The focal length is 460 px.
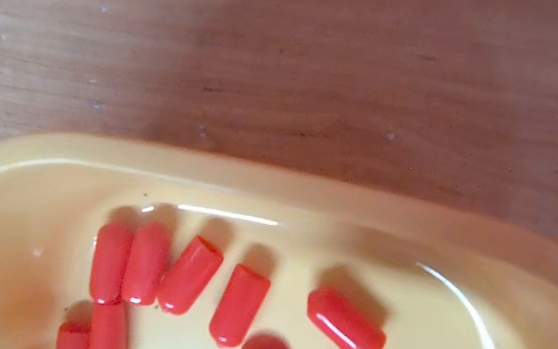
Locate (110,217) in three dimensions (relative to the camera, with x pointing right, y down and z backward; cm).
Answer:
(-5.5, 1.3, -14.8)

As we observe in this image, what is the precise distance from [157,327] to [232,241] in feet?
0.124

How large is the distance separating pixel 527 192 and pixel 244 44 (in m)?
0.093

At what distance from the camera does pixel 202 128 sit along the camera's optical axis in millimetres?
149

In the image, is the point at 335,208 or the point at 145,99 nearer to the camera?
the point at 335,208

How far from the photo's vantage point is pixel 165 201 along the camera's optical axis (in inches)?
5.79

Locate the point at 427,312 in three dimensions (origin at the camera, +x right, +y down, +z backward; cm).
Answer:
(4.3, 3.8, -13.8)

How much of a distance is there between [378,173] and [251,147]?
40mm

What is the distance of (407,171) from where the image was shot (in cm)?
14.2

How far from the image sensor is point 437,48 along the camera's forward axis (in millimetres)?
140

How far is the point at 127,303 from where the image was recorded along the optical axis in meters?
0.152

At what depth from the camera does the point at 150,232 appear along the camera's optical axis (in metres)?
0.144

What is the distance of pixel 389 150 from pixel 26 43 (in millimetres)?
125

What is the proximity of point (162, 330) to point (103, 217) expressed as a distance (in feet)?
0.130

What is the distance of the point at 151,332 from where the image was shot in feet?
0.494

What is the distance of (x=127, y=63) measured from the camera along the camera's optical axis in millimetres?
151

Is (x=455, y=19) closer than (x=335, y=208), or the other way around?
(x=335, y=208)

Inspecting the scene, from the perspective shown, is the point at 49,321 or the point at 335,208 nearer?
the point at 335,208

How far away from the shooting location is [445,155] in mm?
140

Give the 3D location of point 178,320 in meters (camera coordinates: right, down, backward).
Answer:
(-0.033, 0.044, -0.149)

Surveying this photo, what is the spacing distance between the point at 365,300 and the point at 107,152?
0.089 m
